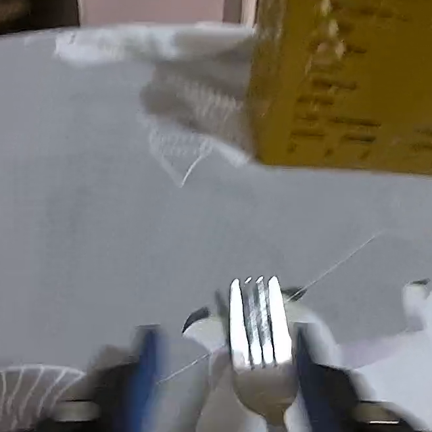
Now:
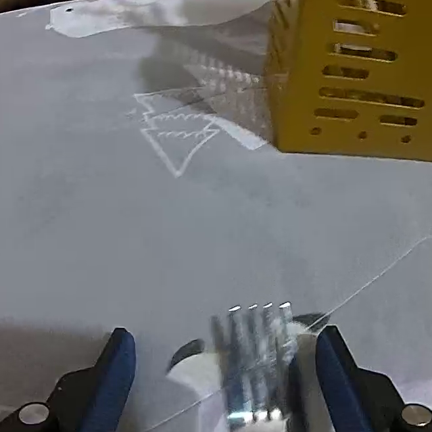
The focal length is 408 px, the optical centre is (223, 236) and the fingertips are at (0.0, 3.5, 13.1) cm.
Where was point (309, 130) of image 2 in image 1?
[286, 148]
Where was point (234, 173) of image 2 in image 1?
[225, 183]
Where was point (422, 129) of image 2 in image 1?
[378, 145]
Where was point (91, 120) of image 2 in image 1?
[101, 138]
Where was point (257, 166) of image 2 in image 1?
[244, 177]
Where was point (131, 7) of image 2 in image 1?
[129, 39]
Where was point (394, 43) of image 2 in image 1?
[355, 77]
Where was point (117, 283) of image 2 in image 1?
[137, 270]
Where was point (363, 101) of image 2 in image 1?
[330, 124]
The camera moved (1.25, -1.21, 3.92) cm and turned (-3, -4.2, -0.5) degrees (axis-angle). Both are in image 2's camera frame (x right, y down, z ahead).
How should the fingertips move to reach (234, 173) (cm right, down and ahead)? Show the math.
Same point in image 1: (225, 183)
Lens distortion: small
Corrected for the turn = (225, 183) rotated by (3, 4.2, 0.5) degrees = (256, 161)
Parallax in x = 256 - 234 = 22 px
Pixels from centre = 256 - 223 = 33 px
Depth = (focal length × move right - pixels from centre × move ahead) / parallax = (408 × 1.25 - 33 × 3.92) / 22 = (510 - 129.36) / 22 = 380.64 / 22 = 17.3 cm
Right of the camera = (x - centre x) × depth / focal length = (234 - 223) × 17.3 / 408 = 0.5 cm
Down from the camera = (y - centre y) × depth / focal length = (173 - 236) × 17.3 / 408 = -2.7 cm
From the fingertips = (right, down, depth) - fingertips = (0.5, -2.7, 17.3) - (0.0, 3.5, 13.1) = (0.5, -6.2, 4.2) cm
Would closing now pinch that exact spot? no
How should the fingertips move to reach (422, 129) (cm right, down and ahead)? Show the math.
Same point in image 1: (378, 145)
Lens distortion: too large to triangulate
Depth ≈ 16.9 cm
Right of the camera ≈ 9.3 cm
Down from the camera ≈ -5.0 cm
From the fingertips = (right, down, depth) - fingertips = (9.3, -5.0, 16.9) - (0.0, 3.5, 13.1) = (9.3, -8.5, 3.8) cm
Would closing now pinch that exact spot? no
